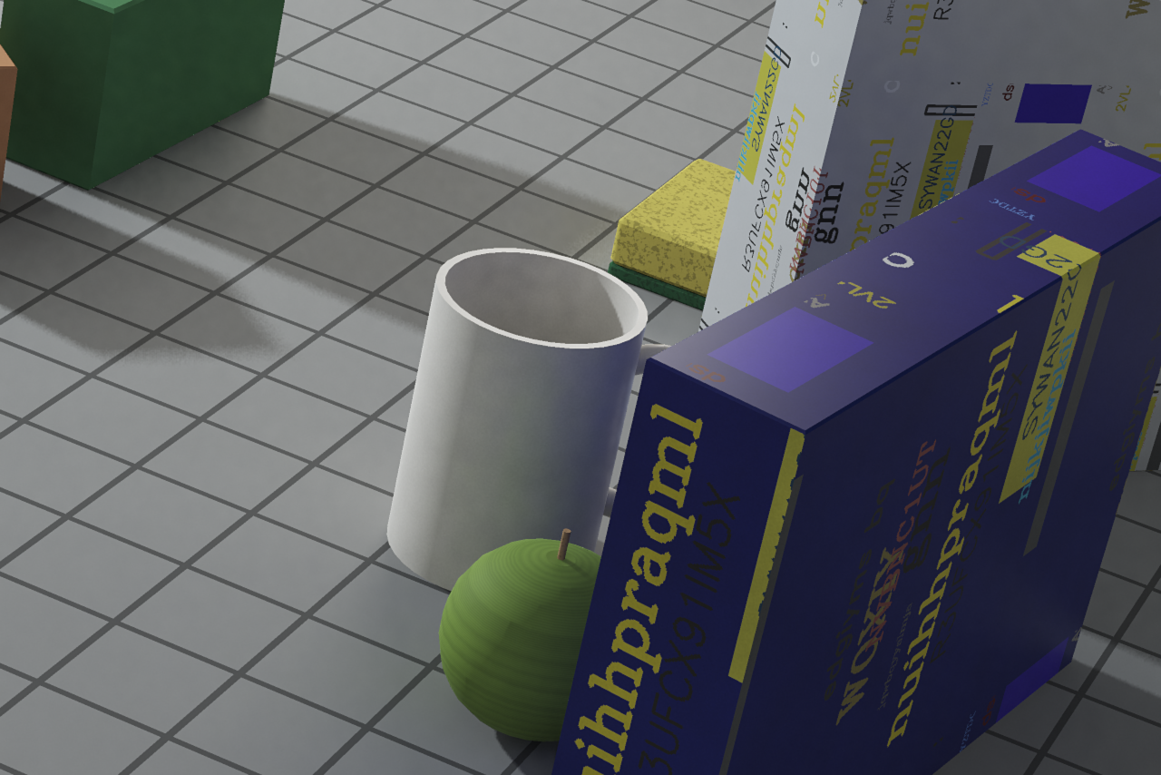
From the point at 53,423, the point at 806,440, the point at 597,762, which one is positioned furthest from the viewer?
the point at 53,423

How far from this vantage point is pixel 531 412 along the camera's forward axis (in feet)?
3.793

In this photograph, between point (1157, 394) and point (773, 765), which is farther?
point (1157, 394)

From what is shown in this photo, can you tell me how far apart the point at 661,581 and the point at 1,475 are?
32.3 centimetres

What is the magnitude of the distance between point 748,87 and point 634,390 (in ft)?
1.132

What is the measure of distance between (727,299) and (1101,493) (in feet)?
0.627

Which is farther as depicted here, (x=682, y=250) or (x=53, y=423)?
(x=682, y=250)

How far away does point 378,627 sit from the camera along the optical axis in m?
1.160

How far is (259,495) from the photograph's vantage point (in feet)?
4.009

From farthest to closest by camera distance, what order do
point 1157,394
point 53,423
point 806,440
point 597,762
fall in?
point 1157,394 → point 53,423 → point 597,762 → point 806,440

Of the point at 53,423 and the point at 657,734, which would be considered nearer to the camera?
the point at 657,734

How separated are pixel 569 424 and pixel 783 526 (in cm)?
23.1

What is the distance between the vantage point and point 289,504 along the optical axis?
122.1 cm

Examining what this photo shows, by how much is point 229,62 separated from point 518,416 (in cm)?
38.5

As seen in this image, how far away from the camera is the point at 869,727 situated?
42.12 inches

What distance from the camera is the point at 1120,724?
1.198 metres

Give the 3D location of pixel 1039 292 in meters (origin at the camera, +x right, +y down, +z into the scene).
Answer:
(0.138, -0.028, 1.040)

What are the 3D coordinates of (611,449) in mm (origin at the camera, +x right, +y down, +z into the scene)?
(11, 21, 1186)

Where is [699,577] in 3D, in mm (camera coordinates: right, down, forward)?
(33, 52, 959)

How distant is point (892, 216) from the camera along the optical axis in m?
1.263

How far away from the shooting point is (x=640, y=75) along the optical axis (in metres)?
1.646

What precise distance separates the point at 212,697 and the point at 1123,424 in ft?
1.041

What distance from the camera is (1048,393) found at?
42.73 inches
